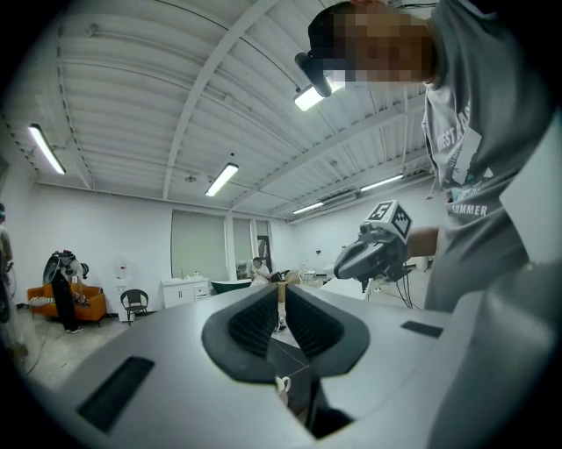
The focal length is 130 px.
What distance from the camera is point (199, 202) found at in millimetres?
3216

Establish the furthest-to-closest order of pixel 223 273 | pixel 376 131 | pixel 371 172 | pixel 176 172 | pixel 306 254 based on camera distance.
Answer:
1. pixel 306 254
2. pixel 223 273
3. pixel 371 172
4. pixel 176 172
5. pixel 376 131

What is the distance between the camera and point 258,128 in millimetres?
1593

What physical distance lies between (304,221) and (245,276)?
10.441 feet

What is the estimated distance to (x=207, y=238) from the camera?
11.433ft

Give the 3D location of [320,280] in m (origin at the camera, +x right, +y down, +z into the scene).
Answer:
(1.451, 2.152, 4.543)

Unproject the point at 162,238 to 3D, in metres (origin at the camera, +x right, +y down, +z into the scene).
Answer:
(-2.823, 0.412, 2.523)

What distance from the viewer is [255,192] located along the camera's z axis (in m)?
3.120

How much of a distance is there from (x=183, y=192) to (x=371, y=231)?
373.5 centimetres

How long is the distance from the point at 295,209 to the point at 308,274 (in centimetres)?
228.8

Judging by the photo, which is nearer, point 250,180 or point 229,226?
point 250,180

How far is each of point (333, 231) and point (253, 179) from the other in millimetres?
3442

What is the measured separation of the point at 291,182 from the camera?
128.67 inches

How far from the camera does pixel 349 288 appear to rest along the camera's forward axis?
1654 millimetres

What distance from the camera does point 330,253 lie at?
15.656ft

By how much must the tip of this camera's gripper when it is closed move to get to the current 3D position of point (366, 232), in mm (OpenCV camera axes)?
(189, -27, 167)

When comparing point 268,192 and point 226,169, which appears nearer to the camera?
point 226,169

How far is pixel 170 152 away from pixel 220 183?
3.192 ft

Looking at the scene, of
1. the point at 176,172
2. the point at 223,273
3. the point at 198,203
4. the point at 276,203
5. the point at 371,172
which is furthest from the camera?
the point at 276,203

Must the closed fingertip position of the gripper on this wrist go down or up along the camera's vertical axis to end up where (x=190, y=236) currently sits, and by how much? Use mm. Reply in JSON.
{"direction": "down", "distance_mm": 338}

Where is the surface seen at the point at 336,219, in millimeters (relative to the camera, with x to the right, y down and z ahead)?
(2045, -74, 4704)

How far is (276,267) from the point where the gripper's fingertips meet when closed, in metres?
5.047

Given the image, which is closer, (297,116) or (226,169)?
(297,116)

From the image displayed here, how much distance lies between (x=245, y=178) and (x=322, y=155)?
1.659 meters

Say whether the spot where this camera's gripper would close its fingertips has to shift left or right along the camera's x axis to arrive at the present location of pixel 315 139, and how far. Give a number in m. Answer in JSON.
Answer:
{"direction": "right", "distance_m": 0.547}

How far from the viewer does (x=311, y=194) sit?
3999mm

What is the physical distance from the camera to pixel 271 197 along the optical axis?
156.77 inches
